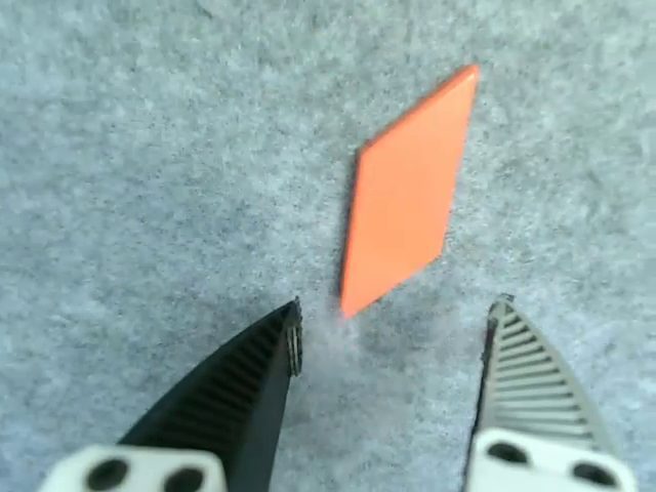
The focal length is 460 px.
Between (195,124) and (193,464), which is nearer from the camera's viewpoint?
(193,464)

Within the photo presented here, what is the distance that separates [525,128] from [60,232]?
0.429 feet

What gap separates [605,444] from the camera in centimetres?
7.3

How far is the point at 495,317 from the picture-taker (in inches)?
4.25

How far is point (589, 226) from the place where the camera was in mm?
132

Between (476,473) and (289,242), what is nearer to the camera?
(476,473)

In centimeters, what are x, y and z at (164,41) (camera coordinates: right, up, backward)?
(-4.0, 5.0, -11.5)

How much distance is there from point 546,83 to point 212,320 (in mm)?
114

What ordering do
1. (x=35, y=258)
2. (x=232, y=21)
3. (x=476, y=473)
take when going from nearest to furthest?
(x=476, y=473)
(x=232, y=21)
(x=35, y=258)

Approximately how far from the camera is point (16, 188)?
127 millimetres

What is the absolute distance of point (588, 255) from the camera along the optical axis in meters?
0.14

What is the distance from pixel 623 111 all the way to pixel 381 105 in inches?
2.50

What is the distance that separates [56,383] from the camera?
0.15 metres

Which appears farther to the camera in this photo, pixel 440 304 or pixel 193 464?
pixel 440 304

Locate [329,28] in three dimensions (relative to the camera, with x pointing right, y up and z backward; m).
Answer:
(0.001, 0.053, -0.114)

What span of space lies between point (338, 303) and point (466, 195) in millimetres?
49

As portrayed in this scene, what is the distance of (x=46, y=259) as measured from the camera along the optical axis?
0.443ft

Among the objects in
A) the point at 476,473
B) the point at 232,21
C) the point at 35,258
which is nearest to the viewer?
the point at 476,473

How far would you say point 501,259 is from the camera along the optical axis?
0.14 metres

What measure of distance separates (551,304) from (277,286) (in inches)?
3.28

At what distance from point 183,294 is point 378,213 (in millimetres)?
63

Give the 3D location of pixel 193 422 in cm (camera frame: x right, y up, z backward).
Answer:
(-2.5, -3.3, -8.6)

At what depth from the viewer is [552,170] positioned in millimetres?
127
